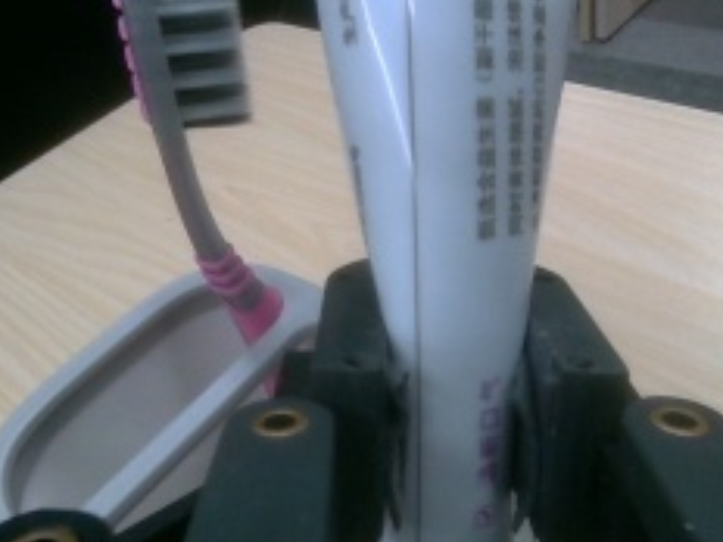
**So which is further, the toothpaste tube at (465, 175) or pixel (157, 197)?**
pixel (157, 197)

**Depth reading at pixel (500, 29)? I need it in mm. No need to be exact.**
69

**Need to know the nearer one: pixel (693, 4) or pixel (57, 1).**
pixel (57, 1)

